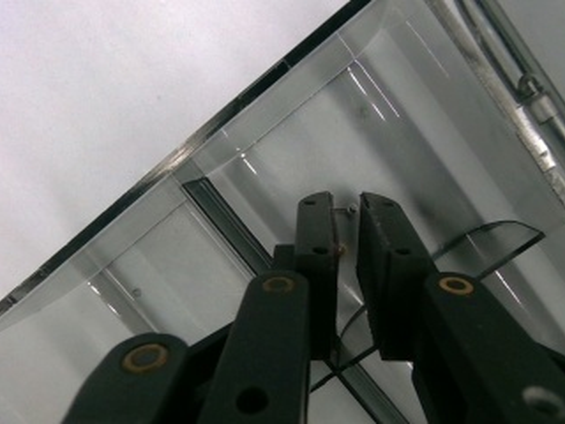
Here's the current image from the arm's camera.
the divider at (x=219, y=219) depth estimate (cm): 11.9
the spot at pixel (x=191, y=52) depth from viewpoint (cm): 11.2
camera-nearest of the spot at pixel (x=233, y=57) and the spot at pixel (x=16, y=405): spot at pixel (x=233, y=57)
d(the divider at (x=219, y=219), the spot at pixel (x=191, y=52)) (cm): 4.9
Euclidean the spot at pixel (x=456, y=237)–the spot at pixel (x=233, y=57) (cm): 8.3
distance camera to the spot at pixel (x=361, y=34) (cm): 10.5
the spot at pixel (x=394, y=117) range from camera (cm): 10.6
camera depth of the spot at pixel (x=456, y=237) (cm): 11.0
